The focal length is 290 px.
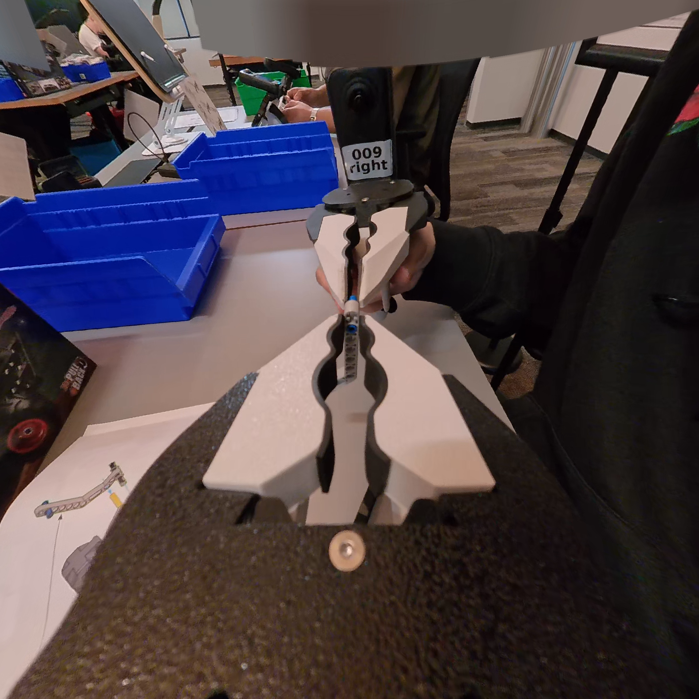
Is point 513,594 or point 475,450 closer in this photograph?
point 513,594

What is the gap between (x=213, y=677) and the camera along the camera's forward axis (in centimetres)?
3.8

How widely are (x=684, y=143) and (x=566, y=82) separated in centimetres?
395.2

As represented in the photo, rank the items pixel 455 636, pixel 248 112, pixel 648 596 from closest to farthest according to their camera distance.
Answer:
pixel 455 636 → pixel 648 596 → pixel 248 112

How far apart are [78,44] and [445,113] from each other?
3.926 meters

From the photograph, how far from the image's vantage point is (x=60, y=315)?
0.363 m

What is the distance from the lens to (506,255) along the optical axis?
1.004 ft

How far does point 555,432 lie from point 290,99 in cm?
110.5

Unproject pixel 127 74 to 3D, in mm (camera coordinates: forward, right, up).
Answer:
(2830, -2141, 2654)

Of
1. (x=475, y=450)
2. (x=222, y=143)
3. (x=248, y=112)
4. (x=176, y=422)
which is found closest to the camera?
(x=475, y=450)

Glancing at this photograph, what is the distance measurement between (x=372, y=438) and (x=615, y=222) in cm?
28.5

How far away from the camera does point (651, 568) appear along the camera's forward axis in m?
0.173

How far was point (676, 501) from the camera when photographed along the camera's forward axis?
179 millimetres

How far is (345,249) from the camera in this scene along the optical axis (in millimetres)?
182

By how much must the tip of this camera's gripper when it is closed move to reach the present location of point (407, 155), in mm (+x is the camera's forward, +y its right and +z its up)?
(758, 179, 588)

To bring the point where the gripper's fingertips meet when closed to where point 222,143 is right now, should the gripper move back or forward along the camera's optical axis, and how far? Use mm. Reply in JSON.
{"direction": "forward", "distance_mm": 517}

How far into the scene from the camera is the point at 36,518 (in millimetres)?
207

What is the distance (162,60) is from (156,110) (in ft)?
10.366

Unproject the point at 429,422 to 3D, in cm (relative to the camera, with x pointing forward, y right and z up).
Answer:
(7.9, 2.1, -2.0)

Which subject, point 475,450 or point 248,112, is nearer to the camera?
point 475,450

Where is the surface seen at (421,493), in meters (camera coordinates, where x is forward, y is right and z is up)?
(0.065, 0.016, -0.032)

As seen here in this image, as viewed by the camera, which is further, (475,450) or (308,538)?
(475,450)

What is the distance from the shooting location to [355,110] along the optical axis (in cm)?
21.1

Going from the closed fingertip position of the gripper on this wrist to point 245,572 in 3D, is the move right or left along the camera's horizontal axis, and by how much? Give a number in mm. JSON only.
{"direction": "left", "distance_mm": 17}

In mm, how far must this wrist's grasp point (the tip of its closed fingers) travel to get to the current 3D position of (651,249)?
209

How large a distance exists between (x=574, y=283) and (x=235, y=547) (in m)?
0.318

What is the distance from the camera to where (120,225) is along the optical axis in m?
0.470
